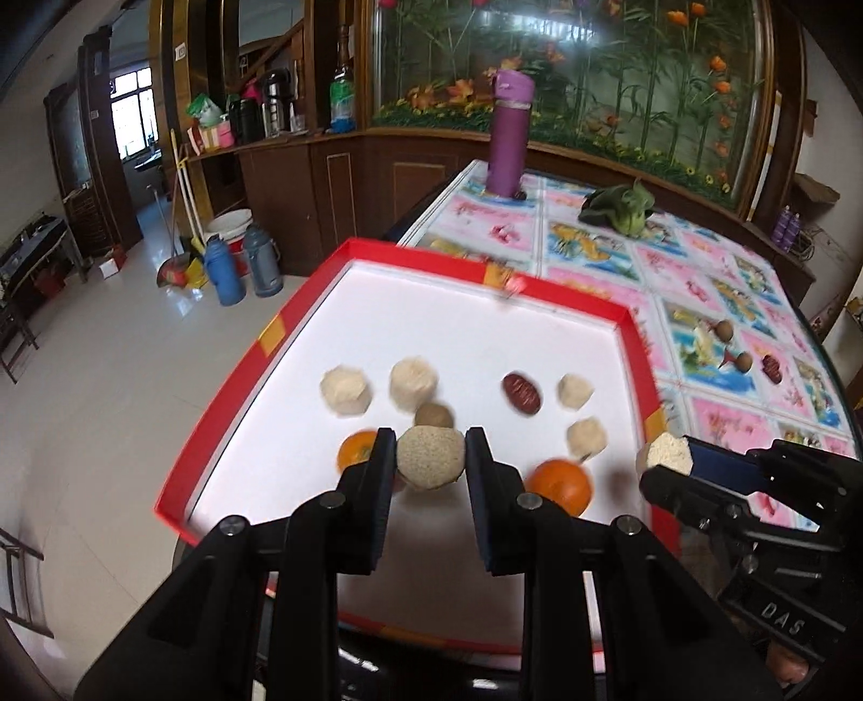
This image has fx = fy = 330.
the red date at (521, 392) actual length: 0.03 m.
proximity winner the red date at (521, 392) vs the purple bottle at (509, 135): The red date.
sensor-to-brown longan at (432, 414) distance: 0.16 m.
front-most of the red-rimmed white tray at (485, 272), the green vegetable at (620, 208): The red-rimmed white tray.
